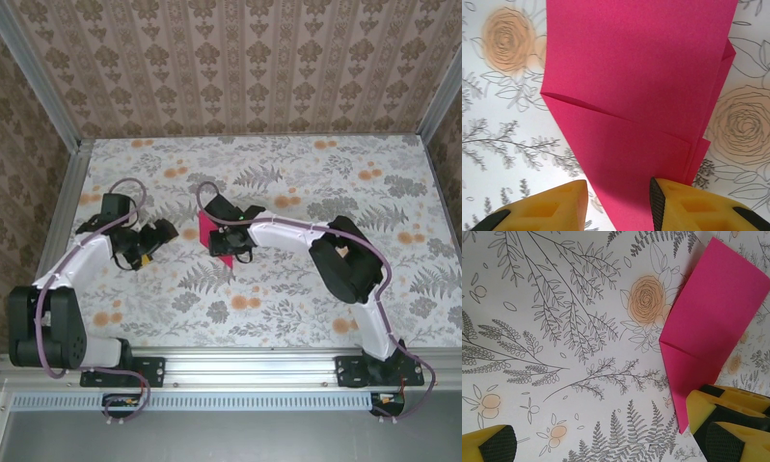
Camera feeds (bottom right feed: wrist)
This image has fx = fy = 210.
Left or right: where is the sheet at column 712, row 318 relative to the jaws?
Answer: Right.
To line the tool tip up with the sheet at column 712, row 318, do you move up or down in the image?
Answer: Up.
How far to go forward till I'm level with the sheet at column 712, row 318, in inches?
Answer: 5.4 inches.
